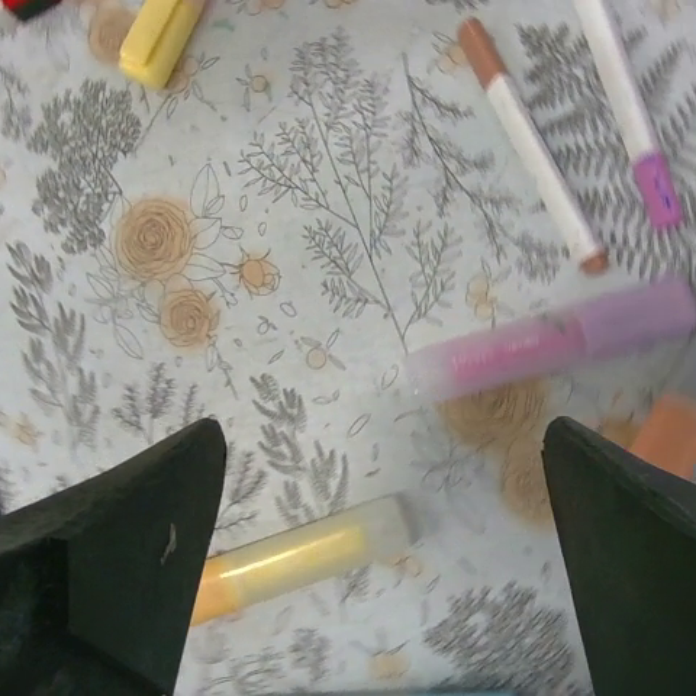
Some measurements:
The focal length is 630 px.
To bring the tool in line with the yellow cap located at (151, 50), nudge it left.
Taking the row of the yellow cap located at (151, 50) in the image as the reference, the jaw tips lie below it.
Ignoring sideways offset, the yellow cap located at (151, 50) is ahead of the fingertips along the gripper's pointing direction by 20.7 cm.
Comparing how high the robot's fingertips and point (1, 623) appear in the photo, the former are higher.
